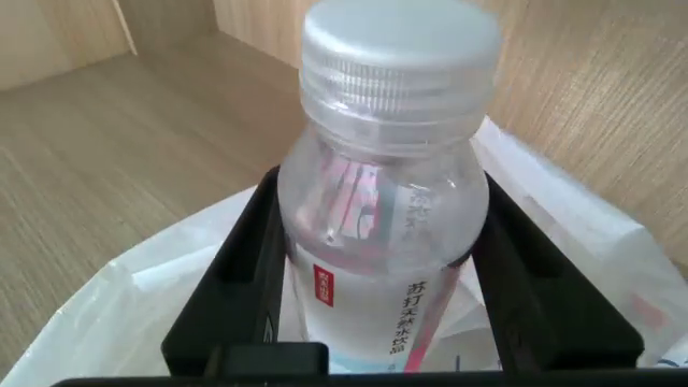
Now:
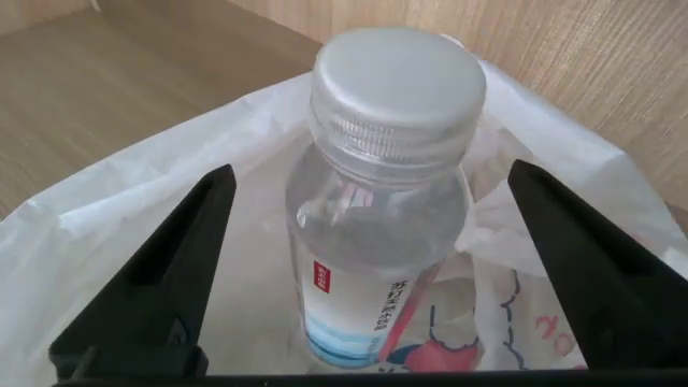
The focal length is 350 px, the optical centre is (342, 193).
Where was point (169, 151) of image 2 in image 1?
[229, 217]
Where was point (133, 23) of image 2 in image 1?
[168, 66]
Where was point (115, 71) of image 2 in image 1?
[151, 113]
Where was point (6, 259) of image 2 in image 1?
[88, 315]
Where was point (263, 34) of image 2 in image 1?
[289, 82]
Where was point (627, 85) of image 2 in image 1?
[635, 151]
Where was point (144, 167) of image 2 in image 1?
[208, 231]
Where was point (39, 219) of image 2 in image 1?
[116, 278]
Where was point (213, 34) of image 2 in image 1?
[242, 80]
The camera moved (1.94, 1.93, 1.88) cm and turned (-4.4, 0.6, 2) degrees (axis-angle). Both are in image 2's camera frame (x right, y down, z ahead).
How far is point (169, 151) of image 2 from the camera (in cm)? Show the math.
In image 1: (229, 217)
Lens distortion: small
With the camera's turn undone = (229, 217) rotated by (4.4, -0.6, -2) degrees = (226, 194)
Disparity in x = 226 − 169 = 57 px
Pixels from centre = 226 − 342 = -116 px
Depth = (focal length × move right − pixels from centre × move ahead) ÷ disparity = (350 × 1.94 − (-116) × 1.88) ÷ 57 = (679 − (-218.08)) ÷ 57 = 897.08 ÷ 57 = 15.7 cm
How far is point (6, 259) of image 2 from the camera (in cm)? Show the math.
In image 1: (88, 315)
Lens distortion: small
With the camera's turn undone = (88, 315) rotated by (4.4, -0.6, -2) degrees = (93, 295)
Disparity in x = 93 − 6 = 87 px
Pixels from centre = 93 − 342 = -249 px
Depth = (focal length × move right − pixels from centre × move ahead) ÷ disparity = (350 × 1.94 − (-249) × 1.88) ÷ 87 = (679 − (-468.12)) ÷ 87 = 1147.12 ÷ 87 = 13.2 cm
